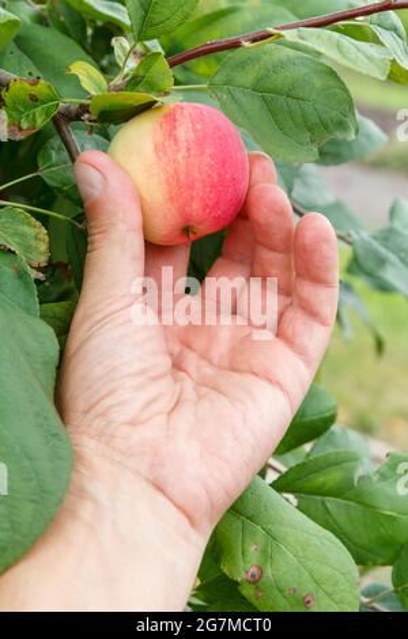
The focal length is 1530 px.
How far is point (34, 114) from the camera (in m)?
0.643
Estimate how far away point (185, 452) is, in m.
0.627
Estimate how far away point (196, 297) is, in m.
0.713
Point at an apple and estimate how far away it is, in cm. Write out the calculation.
Pixel: (184, 170)
Opposite edges: (159, 106), (207, 234)
Apparent size = sqrt((207 - 159)**2 + (234 - 106)**2) = 137 px
True size ~ 5.8 cm
Distance = focal length * true size / apparent size = 1530 * 5.8 / 137 = 64.8 cm
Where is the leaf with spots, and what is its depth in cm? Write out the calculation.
Pixel: (283, 556)
Opposite edges: (226, 514), (357, 609)
Apparent size = sqrt((357 - 226)**2 + (609 - 514)**2) = 162 px
True size ~ 6.9 cm
Distance = focal length * true size / apparent size = 1530 * 6.9 / 162 = 65.2 cm
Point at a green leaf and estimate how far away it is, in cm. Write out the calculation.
Pixel: (284, 101)
Opposite edges: (219, 70), (355, 133)
Apparent size = sqrt((355 - 219)**2 + (133 - 70)**2) = 150 px
True size ~ 6.6 cm
Distance = focal length * true size / apparent size = 1530 * 6.6 / 150 = 67.3 cm
